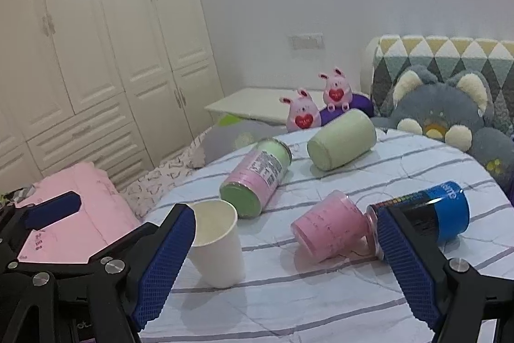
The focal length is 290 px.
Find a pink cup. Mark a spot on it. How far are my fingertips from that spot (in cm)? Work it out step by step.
Where the fingertips would meet: at (287, 213), depth ≈ 12.9 cm
Pink cup: at (334, 223), depth ≈ 28.7 cm
Ahead = object depth − fingertip depth = 28.7 − 12.9 = 15.8 cm
Right of the fingertips ≈ 5.2 cm
Down from the fingertips ≈ 5.7 cm
Total distance = √(ahead² + right² + down²) = √(15.8² + 5.2² + 5.7²) = 17.6 cm
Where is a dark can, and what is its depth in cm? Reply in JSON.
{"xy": [437, 211], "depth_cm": 25.7}
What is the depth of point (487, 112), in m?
0.77
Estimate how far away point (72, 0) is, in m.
1.30
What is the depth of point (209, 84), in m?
2.23
